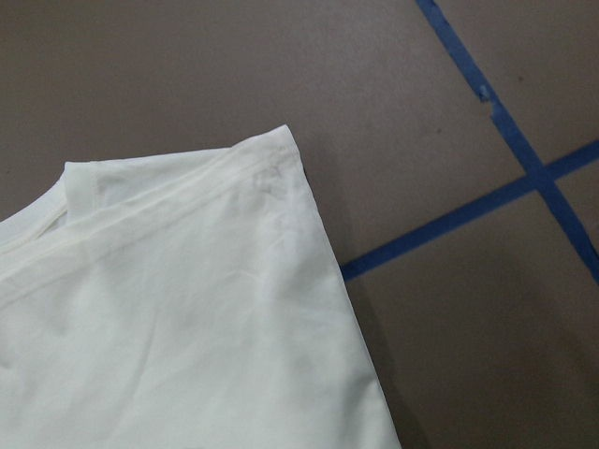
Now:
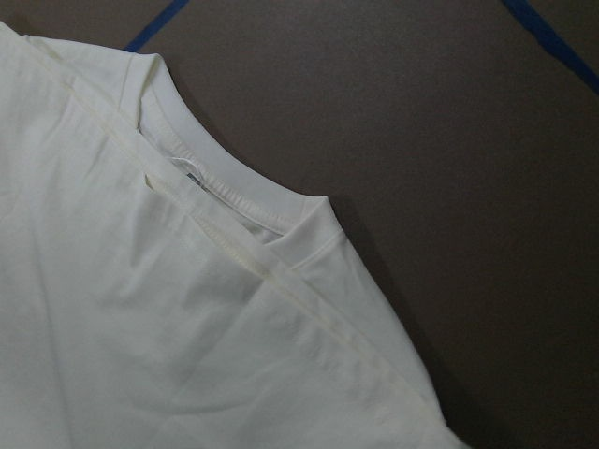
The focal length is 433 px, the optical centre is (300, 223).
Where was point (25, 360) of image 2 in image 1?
out of view
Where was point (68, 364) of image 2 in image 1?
out of view
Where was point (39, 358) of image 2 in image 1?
out of view
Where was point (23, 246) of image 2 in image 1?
out of view
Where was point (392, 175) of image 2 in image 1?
out of view
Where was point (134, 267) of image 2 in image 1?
out of view
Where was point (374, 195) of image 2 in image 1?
out of view
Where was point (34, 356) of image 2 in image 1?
out of view
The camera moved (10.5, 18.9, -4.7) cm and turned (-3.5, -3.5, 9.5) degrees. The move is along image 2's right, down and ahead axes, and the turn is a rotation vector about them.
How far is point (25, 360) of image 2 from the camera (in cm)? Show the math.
Match in image 1: out of view, so can't triangulate
Depth: about 32.6 cm
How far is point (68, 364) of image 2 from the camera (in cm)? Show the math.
Match in image 1: out of view, so can't triangulate
Depth: about 31.2 cm
